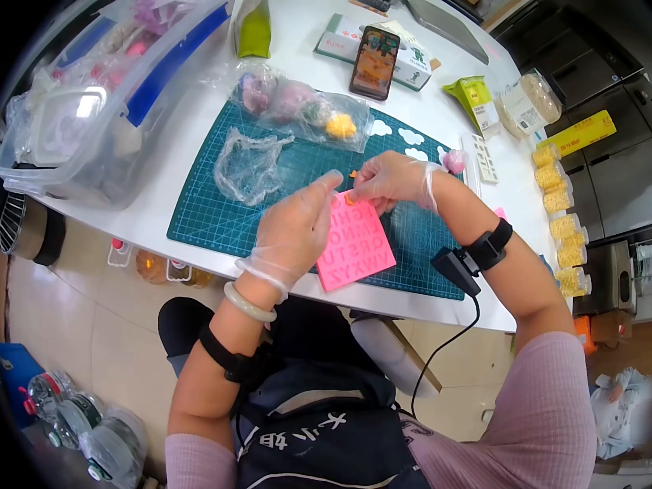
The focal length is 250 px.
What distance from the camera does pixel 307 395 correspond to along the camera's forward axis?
36.0 centimetres

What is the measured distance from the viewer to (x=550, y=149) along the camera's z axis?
21.51 inches

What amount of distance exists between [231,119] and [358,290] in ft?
1.002

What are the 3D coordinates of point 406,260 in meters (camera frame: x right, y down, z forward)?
(0.115, 0.023, 0.347)

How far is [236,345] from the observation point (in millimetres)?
244

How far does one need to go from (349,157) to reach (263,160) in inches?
5.03

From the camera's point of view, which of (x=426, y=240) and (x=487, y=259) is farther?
(x=426, y=240)

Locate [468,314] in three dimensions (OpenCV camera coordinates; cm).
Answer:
(24.1, 12.0, 36.8)

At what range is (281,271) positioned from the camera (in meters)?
0.243

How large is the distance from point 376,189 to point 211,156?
0.737 ft

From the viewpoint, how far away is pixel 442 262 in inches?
10.87

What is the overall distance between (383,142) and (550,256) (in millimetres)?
633

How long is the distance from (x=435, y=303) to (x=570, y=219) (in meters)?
0.598

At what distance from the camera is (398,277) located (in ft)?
1.106

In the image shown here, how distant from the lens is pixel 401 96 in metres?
0.441

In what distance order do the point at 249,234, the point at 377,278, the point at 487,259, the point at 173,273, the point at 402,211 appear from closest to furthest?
the point at 487,259
the point at 249,234
the point at 377,278
the point at 402,211
the point at 173,273

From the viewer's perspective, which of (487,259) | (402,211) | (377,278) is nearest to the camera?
(487,259)

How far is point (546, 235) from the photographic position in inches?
21.52

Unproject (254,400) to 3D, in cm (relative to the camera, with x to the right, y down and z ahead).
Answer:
(-14.4, 29.0, 39.4)

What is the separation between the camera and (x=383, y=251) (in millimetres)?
332

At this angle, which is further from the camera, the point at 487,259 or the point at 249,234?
the point at 249,234

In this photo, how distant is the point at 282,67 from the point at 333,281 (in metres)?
0.385
